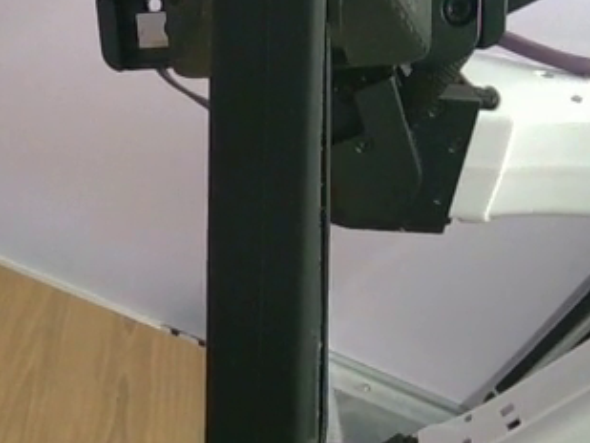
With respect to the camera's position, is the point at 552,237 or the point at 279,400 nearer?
the point at 279,400

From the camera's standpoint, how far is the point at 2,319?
570mm

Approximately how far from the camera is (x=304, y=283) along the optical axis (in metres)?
0.08

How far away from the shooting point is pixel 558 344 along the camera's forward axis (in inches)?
30.66

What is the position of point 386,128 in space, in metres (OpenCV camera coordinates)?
(0.031, -0.031, 0.264)

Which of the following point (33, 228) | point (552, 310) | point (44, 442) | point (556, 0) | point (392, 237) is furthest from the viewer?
point (552, 310)

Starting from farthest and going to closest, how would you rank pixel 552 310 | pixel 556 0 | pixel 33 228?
pixel 552 310, pixel 33 228, pixel 556 0

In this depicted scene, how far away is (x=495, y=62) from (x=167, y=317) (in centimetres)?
50.4

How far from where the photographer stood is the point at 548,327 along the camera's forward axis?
797mm

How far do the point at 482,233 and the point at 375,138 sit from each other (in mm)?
493

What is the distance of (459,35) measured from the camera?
18.5 cm

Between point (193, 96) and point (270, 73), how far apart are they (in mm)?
552

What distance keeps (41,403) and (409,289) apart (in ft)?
1.26

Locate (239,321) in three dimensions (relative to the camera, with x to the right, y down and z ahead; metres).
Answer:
(-0.006, 0.011, 0.081)

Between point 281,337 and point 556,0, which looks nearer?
point 281,337

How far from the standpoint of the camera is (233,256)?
8.1 cm

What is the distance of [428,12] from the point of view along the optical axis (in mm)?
168

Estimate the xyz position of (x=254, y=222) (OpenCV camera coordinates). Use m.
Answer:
(-0.004, 0.000, 0.081)

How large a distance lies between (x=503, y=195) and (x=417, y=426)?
1.705 feet

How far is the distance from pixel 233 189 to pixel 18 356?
520 millimetres

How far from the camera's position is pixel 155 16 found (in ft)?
0.63

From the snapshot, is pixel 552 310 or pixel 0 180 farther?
pixel 552 310

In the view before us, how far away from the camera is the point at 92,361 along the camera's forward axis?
0.59 meters
